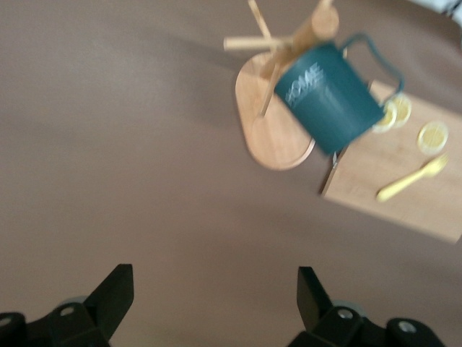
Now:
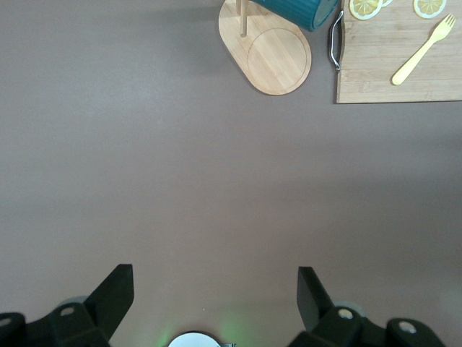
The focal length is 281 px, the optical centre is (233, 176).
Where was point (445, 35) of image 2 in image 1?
[436, 170]
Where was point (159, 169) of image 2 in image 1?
[121, 196]
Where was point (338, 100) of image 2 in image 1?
[325, 193]
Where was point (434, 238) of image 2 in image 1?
hidden
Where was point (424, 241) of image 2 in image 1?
out of view
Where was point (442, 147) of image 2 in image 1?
[399, 266]
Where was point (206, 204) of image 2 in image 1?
[158, 247]
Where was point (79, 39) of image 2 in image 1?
[82, 30]
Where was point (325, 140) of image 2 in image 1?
[299, 225]
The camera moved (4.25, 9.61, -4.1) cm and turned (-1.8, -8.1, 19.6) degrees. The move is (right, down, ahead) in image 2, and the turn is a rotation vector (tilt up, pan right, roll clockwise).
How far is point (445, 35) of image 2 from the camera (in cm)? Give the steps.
In image 1: (436, 170)
Lens distortion: small
With the camera's turn undone = (436, 170) rotated by (1.8, 8.1, -19.6) degrees = (486, 76)
Shift in x = 486 - 445 = 41 px
Pixels from centre = 486 - 233 = 253 px
Depth = (focal length · move right - pixels from centre · move ahead) / shift = (281 · 4.25 - 253 · (-4.1)) / 41 = (1194.25 - (-1037.3)) / 41 = 2231.55 / 41 = 54.4 cm
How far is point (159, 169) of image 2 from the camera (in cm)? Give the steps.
In image 1: (121, 196)
Lens distortion: small
With the camera's turn undone = (121, 196) rotated by (1.8, 8.1, -19.6) degrees = (175, 215)
Shift in y = 215 - 169 = 46 px
Pixels from centre = 215 - 176 = 39 px
Depth = (focal length · move down - pixels from centre · move ahead) / shift = (281 · 9.61 - 39 · (-4.1)) / 46 = (2700.41 - (-159.9)) / 46 = 2860.31 / 46 = 62.2 cm
